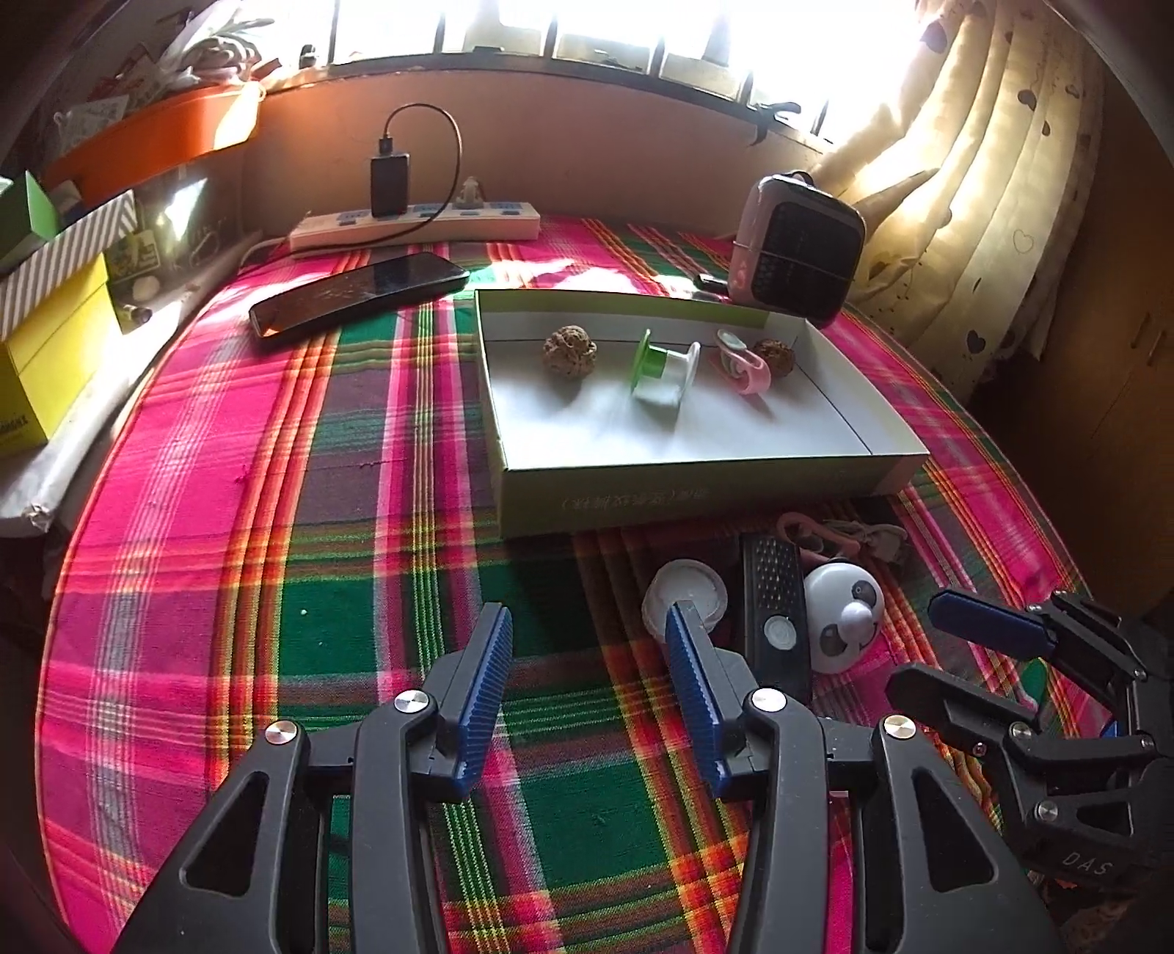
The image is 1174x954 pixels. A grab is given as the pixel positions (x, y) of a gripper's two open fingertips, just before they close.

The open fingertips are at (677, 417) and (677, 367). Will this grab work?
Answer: Yes

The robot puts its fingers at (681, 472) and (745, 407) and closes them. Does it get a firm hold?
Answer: No

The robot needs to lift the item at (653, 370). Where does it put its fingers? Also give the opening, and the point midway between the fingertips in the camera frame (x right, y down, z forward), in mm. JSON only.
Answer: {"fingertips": [[608, 372], [705, 403]], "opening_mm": 55, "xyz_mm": [38, -61, 240]}

